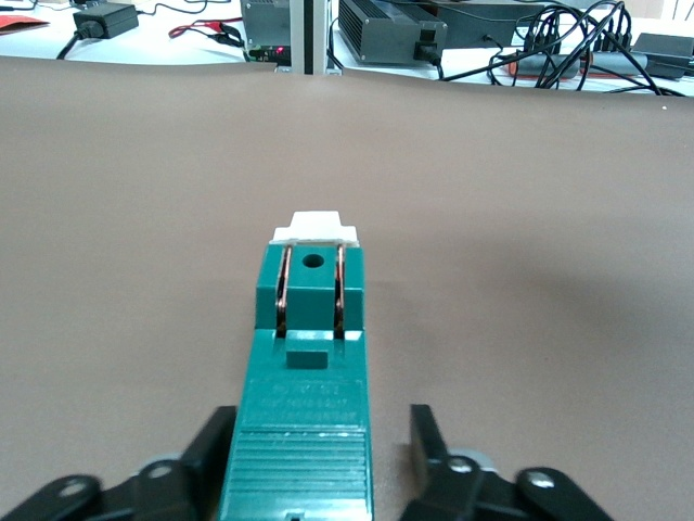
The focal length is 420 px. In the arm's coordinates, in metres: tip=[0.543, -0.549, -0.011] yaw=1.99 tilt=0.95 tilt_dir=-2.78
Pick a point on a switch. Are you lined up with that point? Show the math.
Switch: pixel (308, 363)
Spot straight below the gripper: (324, 424)
Offset right in the image ≈ -0.006 m
Offset up in the image ≈ 0.005 m
Image right, in the arm's axes = (cos(yaw), sin(yaw)) = (cos(1.99), sin(1.99)) = (-0.407, 0.913)
Image up, in the arm's axes = (-sin(yaw), cos(yaw)) = (-0.913, -0.407)
Move = offset right × image right + offset up × image up = -0.006 × (-0.407, 0.913) + 0.005 × (-0.913, -0.407) = (-0.002, -0.008) m
Target = tip + move = (0.543, -0.549) + (-0.002, -0.008) = (0.541, -0.557) m
Distance to move = √((-0.002)² + (-0.008)²) = 0.008 m
Lined up (within 0.02 m)? 0.008 < 0.02, so yes
